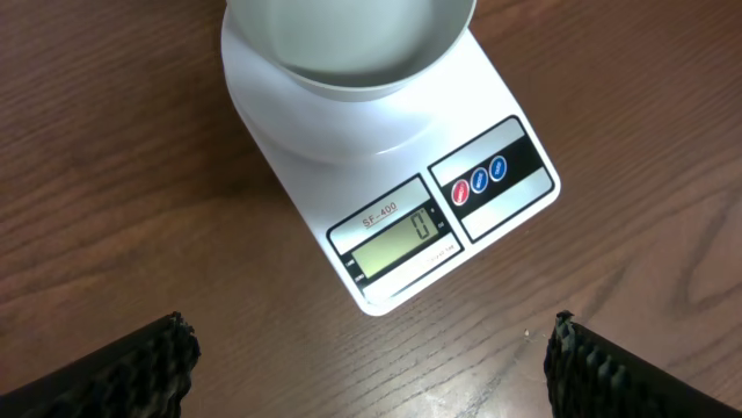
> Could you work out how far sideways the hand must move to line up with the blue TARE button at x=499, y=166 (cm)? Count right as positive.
+7.9
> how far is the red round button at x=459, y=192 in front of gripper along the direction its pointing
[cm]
14.3
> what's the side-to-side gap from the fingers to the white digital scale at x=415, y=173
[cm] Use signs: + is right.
+2.6
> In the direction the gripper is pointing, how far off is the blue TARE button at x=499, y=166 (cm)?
15.3
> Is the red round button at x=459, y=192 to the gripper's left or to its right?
right
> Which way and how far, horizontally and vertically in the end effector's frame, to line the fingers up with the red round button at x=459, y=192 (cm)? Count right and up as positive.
+5.3, -2.1
